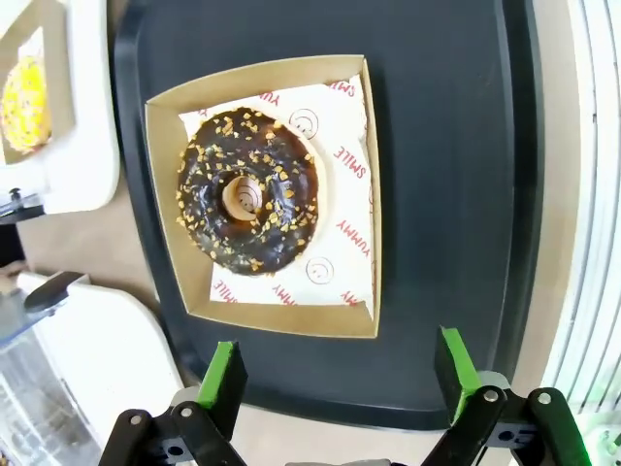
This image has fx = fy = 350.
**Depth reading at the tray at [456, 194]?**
about 7.2 in

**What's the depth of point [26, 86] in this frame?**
about 8.7 in

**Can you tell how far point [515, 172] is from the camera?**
about 6.6 in

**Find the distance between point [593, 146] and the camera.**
about 9.2 in

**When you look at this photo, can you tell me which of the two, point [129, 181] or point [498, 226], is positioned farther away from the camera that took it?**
point [129, 181]

